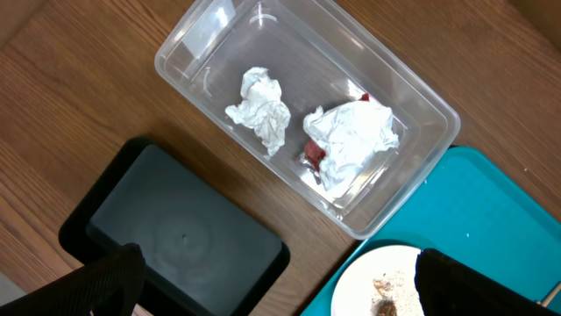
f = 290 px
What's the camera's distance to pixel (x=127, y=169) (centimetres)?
Roughly 40.8 centimetres from the viewpoint.

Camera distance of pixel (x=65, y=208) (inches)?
That's 16.0 inches.

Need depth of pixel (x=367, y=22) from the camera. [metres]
Roughly 0.421 metres.

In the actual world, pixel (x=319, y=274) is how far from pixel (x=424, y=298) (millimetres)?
~359 millimetres

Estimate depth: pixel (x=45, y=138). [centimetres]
About 40.4 centimetres from the camera.

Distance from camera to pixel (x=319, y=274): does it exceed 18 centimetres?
yep

